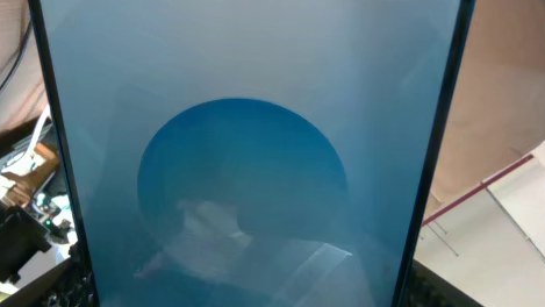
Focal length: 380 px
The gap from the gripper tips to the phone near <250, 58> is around 56 millimeters.
